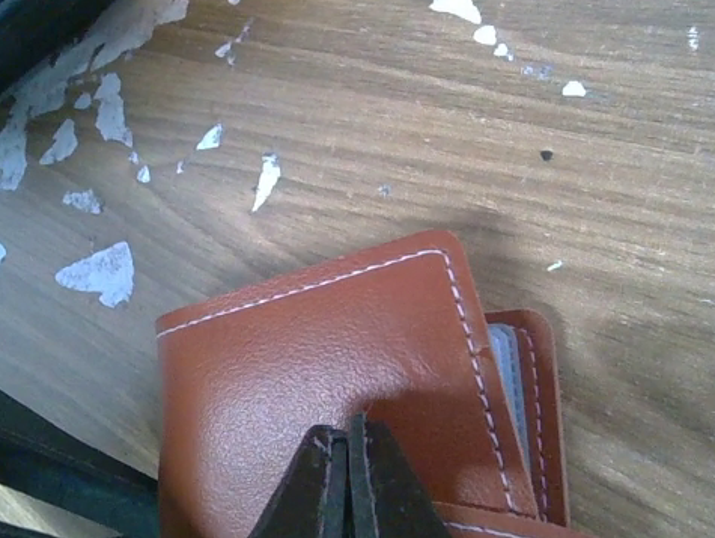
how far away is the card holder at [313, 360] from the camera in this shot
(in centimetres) 10.3 cm
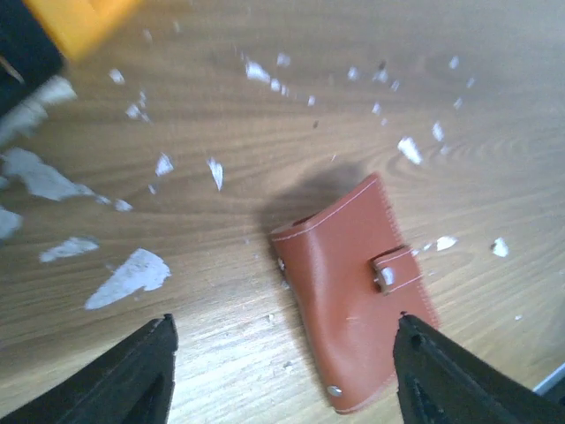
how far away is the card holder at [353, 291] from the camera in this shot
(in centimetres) 17.8 cm
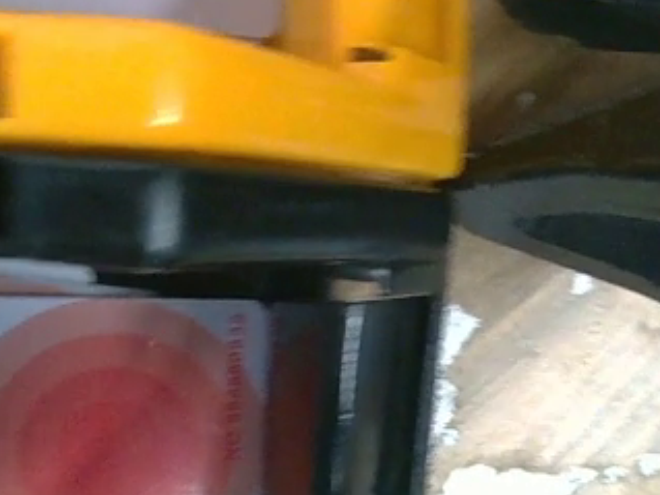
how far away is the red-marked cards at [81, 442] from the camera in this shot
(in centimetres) 13.6 cm
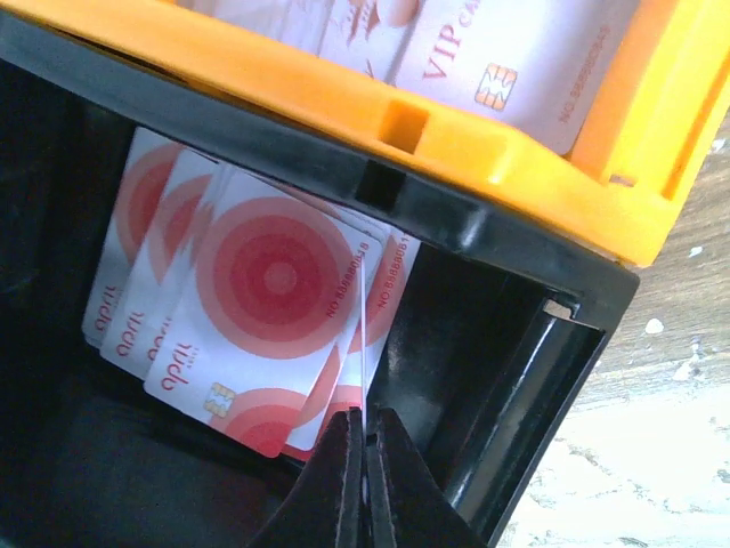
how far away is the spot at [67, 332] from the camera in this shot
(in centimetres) 17.0 cm
